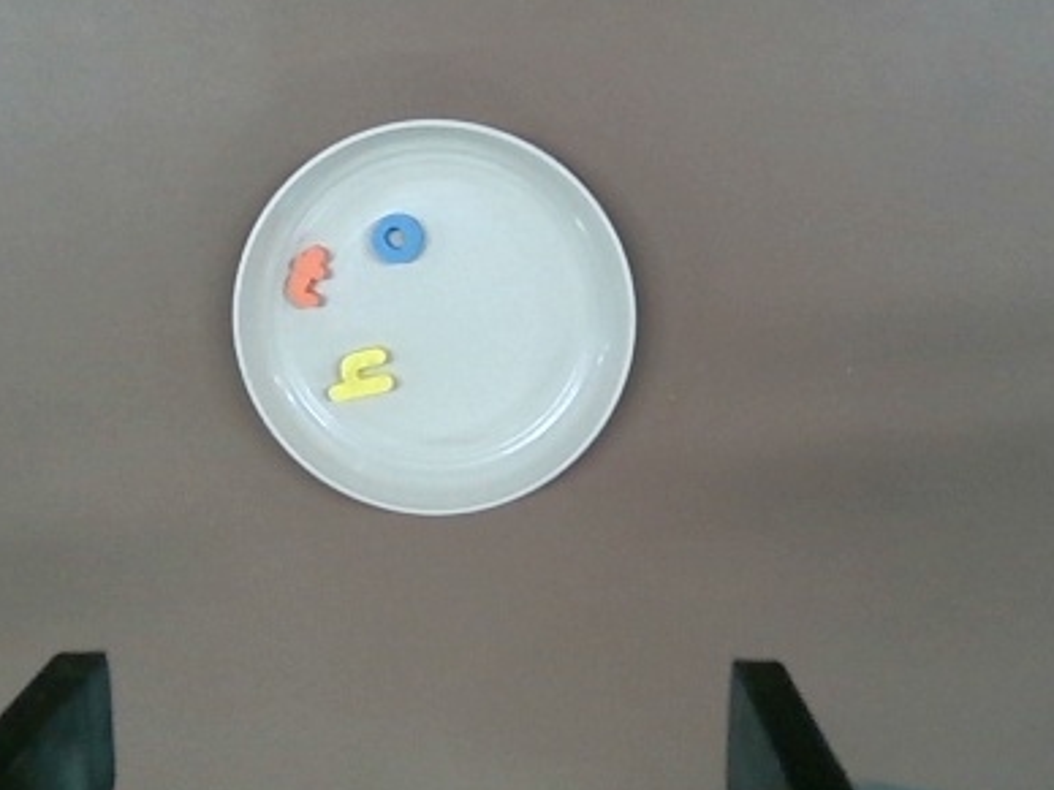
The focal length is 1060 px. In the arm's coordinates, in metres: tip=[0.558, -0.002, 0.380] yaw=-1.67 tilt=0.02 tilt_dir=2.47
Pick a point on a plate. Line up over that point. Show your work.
Plate: pixel (433, 297)
Going straight down, the gripper lands at: (476, 321)
Error right in the image ≈ -0.022 m
Error up in the image ≈ 0.013 m
Image right, in the arm's axes = (cos(yaw), sin(yaw)) = (cos(-1.67), sin(-1.67)) = (-0.099, -0.995)
Image up, in the arm's axes = (-sin(yaw), cos(yaw)) = (0.995, -0.099)
Move = error right × image right + error up × image up = -0.022 × (-0.099, -0.995) + 0.013 × (0.995, -0.099) = (0.015, 0.021) m
New position = tip + move = (0.558, -0.002) + (0.015, 0.021) = (0.573, 0.019) m
Distance to move = √(0.015² + 0.021²) = 0.026 m
Lined up to begin with (within 0.02 m)? 0.026 ≥ 0.02, so no
